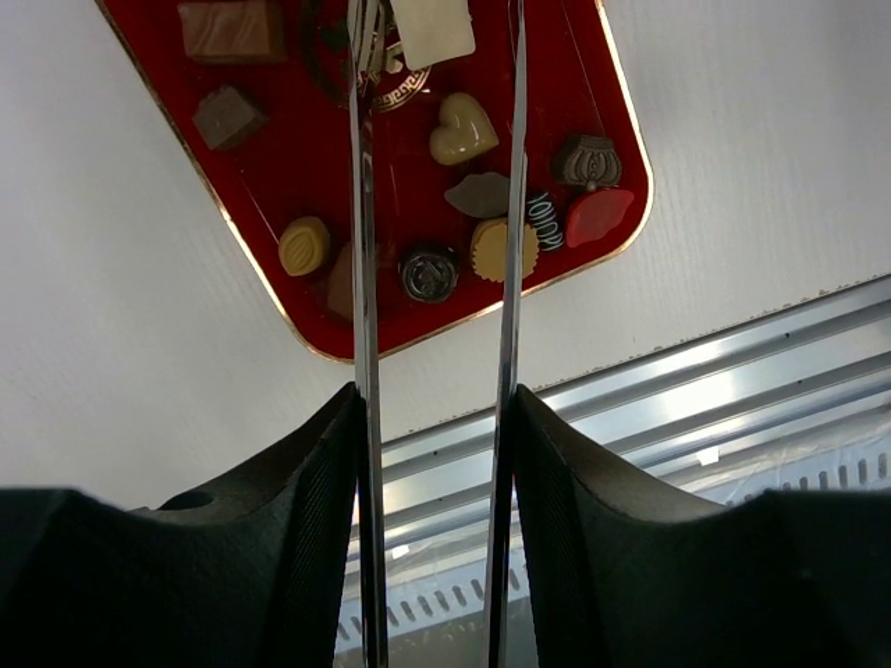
the chocolate near (586,163) ahead of fingertips along the tool axis	11.5 centimetres.
fingertip-to-red tray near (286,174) distance	13.9 centimetres.
side shift to align with the chocolate near (586,163)	Right 6.1 centimetres.
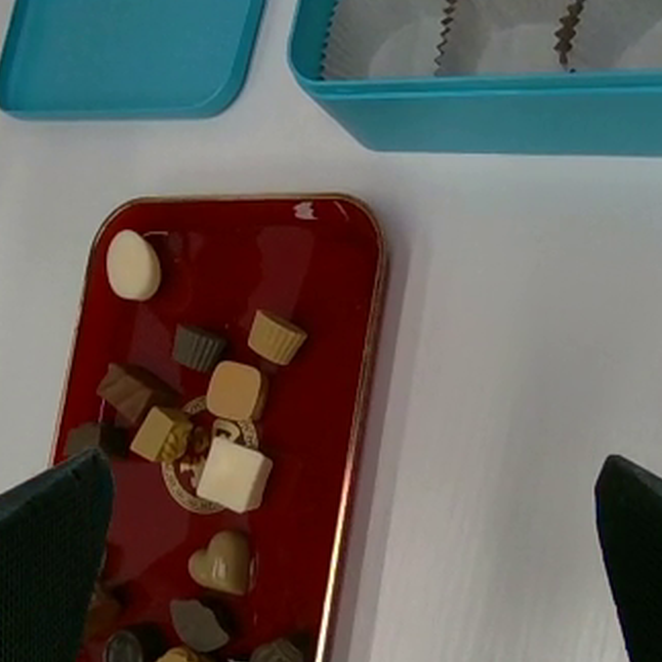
the red tray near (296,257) ahead of fingertips along the tool axis	19.9 centimetres.
fingertip-to-tan square near (236,388) distance	21.9 centimetres.
side shift to align with the red tray	Left 3.0 centimetres.
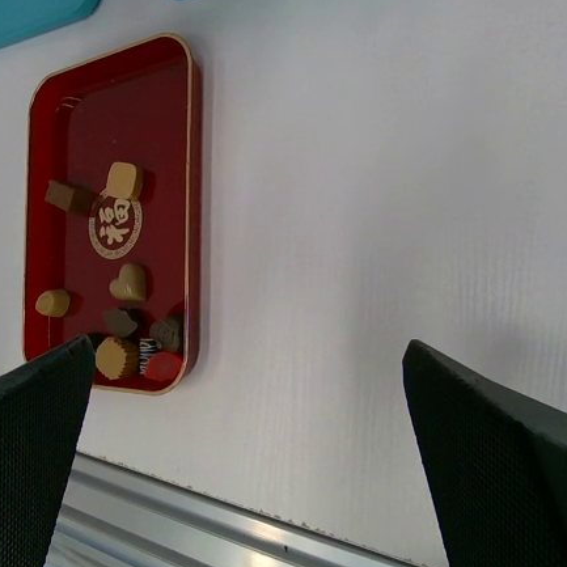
the tray near (127,105) ahead of fingertips along the tool axis	26.6 centimetres.
side shift to align with the tray near (127,105)	Left 9.4 centimetres.
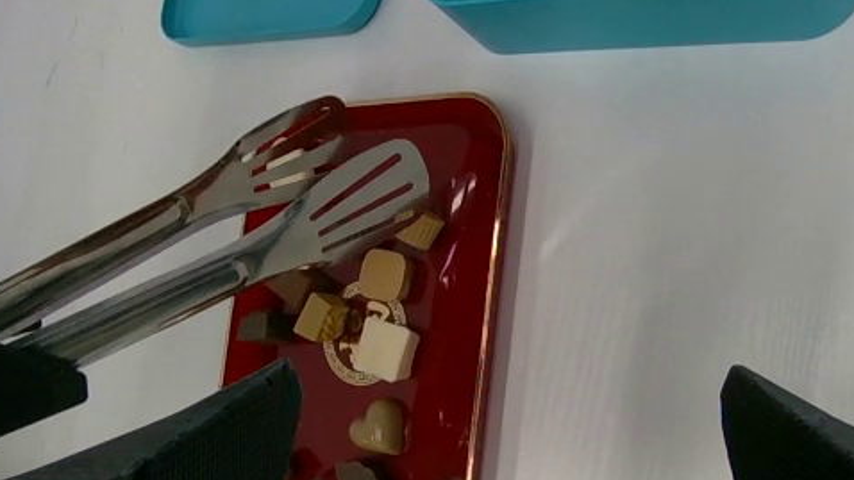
the red tray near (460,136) ahead of fingertips along the tool axis	20.8 centimetres.
side shift to align with the red tray	Left 2.9 centimetres.
